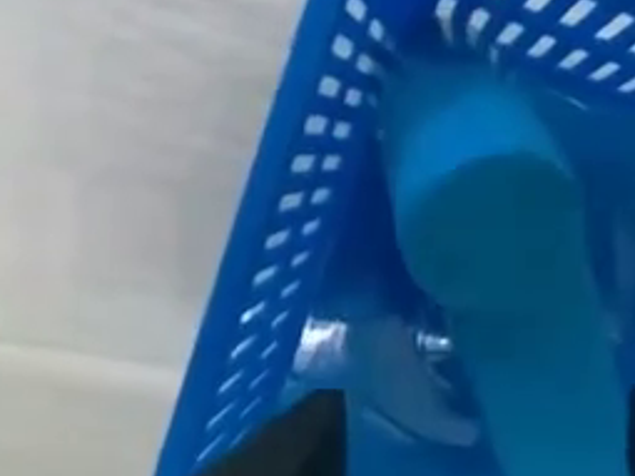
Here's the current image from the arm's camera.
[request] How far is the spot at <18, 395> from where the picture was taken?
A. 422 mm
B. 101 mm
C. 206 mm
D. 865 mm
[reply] C
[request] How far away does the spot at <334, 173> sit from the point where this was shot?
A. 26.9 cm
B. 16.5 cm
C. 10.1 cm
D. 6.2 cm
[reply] B
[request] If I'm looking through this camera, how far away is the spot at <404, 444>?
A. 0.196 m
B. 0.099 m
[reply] A
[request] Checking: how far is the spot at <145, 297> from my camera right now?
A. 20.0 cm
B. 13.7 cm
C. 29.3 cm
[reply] A
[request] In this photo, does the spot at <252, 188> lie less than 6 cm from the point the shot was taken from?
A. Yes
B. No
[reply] B
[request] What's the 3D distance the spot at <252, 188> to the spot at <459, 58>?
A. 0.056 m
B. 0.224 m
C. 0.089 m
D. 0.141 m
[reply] A
